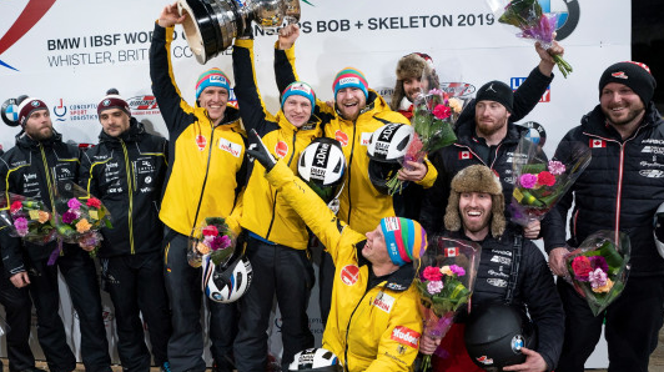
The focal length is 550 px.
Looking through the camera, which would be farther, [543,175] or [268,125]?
[268,125]

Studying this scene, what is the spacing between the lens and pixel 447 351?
3219mm

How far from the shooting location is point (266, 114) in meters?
3.85

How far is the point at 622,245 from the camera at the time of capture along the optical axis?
118 inches

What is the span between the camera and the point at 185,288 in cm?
376

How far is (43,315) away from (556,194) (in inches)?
141

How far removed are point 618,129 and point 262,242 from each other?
2.16m

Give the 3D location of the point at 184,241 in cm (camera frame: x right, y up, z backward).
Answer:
(-103, -39, -374)

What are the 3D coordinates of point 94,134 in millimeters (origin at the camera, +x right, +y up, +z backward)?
(-1982, 433, -4435)

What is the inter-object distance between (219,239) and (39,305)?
168cm

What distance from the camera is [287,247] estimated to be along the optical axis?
11.8 ft

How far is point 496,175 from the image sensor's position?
3047 millimetres

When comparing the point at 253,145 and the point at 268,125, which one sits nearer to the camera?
the point at 253,145

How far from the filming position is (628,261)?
9.97 ft

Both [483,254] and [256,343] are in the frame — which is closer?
[483,254]

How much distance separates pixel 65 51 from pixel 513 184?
11.8 feet

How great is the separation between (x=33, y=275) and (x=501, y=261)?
323 cm

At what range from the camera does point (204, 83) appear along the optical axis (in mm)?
3817

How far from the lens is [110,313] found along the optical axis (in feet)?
14.7

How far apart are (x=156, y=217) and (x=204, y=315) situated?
3.17ft

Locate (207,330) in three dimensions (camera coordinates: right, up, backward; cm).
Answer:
(-101, -118, -438)
